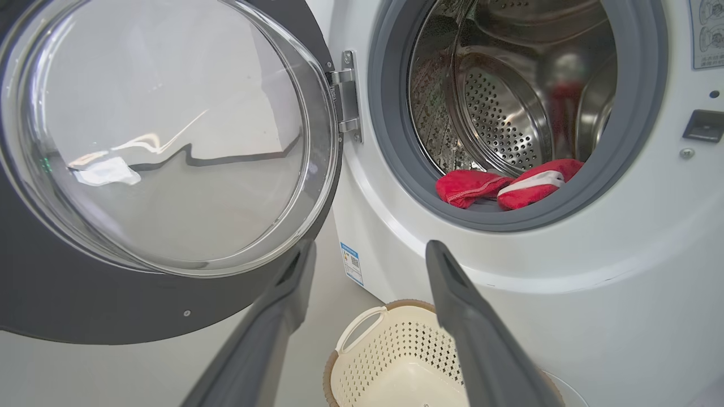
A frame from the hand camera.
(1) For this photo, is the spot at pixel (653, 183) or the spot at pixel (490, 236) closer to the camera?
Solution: the spot at pixel (653, 183)
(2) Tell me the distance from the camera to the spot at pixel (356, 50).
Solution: 15.9 inches
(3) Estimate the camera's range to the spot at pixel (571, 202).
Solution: 10.7 inches
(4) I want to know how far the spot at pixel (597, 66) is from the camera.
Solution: 18.0 inches
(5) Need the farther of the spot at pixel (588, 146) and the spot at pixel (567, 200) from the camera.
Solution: the spot at pixel (588, 146)
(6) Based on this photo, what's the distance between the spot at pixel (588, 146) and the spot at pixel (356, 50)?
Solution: 18.3 inches
